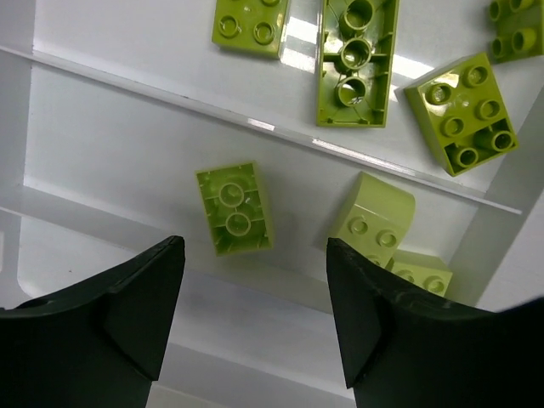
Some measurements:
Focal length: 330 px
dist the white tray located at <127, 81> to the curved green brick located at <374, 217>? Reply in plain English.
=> The actual distance between the white tray located at <127, 81> and the curved green brick located at <374, 217> is close to 5.9 in.
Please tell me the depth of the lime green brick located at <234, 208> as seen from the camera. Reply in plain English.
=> The camera is separated from the lime green brick located at <234, 208> by 6.8 in.
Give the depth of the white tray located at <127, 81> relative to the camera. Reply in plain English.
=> The white tray located at <127, 81> has a depth from the camera of 7.1 in.
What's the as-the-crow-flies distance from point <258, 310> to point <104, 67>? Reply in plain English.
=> A straight line from point <258, 310> to point <104, 67> would be 6.6 in long.
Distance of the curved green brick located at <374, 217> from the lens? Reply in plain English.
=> From the lens, the curved green brick located at <374, 217> is about 6.7 in away.
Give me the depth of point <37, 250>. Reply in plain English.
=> Point <37, 250> has a depth from the camera of 8.6 in.
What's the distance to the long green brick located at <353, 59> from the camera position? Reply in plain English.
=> Seen from the camera, the long green brick located at <353, 59> lies at a depth of 6.0 in.
